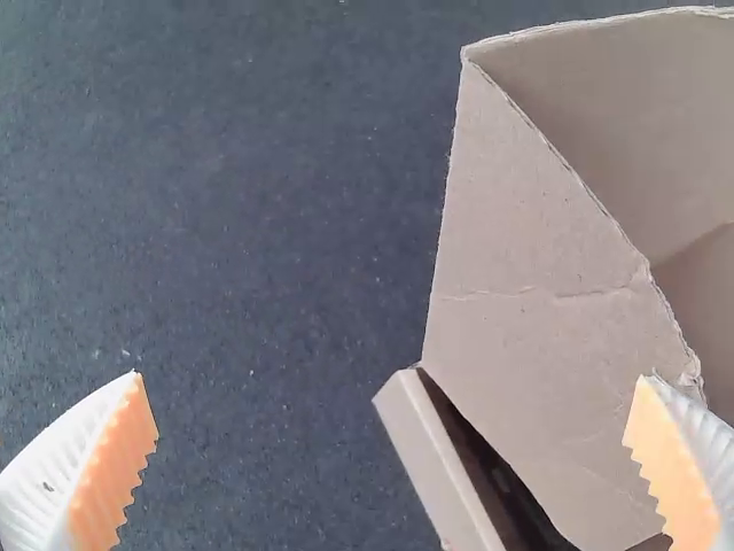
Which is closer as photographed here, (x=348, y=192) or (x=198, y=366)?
(x=198, y=366)

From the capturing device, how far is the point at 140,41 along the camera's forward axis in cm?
33.5

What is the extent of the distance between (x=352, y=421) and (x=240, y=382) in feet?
0.179

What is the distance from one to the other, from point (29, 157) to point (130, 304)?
4.67 inches

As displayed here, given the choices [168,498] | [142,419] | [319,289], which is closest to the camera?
[142,419]

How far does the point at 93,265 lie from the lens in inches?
11.31

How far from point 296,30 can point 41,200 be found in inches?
7.12

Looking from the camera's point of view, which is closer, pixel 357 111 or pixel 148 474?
pixel 148 474

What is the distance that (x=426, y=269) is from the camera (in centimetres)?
31.2

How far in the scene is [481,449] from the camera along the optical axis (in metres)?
0.207

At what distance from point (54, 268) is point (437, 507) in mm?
221

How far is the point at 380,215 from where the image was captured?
0.318 m

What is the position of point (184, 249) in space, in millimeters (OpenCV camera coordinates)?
(-104, -18, 297)

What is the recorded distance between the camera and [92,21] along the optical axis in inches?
13.24

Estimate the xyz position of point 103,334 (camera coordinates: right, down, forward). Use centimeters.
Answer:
(-14.2, 2.3, 27.7)

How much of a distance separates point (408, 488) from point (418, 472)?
30 mm

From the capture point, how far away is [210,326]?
28.7 cm

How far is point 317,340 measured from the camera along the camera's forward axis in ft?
0.961

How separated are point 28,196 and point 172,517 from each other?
190 millimetres

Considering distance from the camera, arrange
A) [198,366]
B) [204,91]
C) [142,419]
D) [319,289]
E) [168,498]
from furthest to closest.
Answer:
1. [204,91]
2. [319,289]
3. [198,366]
4. [168,498]
5. [142,419]

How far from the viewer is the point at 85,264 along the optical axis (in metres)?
0.287

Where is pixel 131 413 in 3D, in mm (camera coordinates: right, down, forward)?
(-53, 25, 115)

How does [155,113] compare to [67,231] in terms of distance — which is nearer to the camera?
[67,231]
